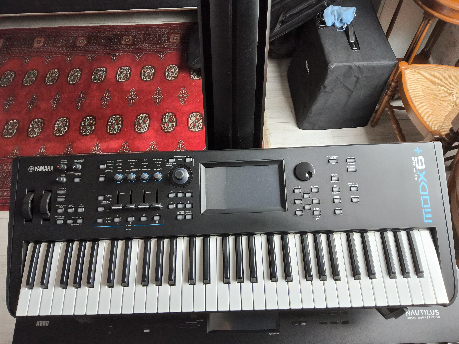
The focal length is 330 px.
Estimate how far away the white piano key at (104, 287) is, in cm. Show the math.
Opposite edges: (110, 241), (103, 314)
Physical size ≈ 15.1 cm
Size in pixels = √((110 - 103)² + (314 - 241)²) = 73 px
Depth = focal length · physical size / size in pixels = 330 · 15.1 / 73 = 68.3 cm
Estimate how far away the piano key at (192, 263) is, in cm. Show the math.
Opposite edges: (192, 237), (191, 284)
Physical size ≈ 9.7 cm
Size in pixels = √((192 - 191)² + (284 - 237)²) = 47 px
Depth = focal length · physical size / size in pixels = 330 · 9.7 / 47 = 68.1 cm
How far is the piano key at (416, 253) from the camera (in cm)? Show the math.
Opposite edges: (409, 230), (421, 277)
Physical size ≈ 9.8 cm
Size in pixels = √((421 - 409)² + (277 - 230)²) = 49 px
Depth = focal length · physical size / size in pixels = 330 · 9.8 / 49 = 66.0 cm
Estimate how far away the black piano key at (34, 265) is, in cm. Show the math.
Opposite edges: (37, 242), (29, 289)
Physical size ≈ 9.7 cm
Size in pixels = √((37 - 29)² + (289 - 242)²) = 48 px
Depth = focal length · physical size / size in pixels = 330 · 9.7 / 48 = 66.7 cm
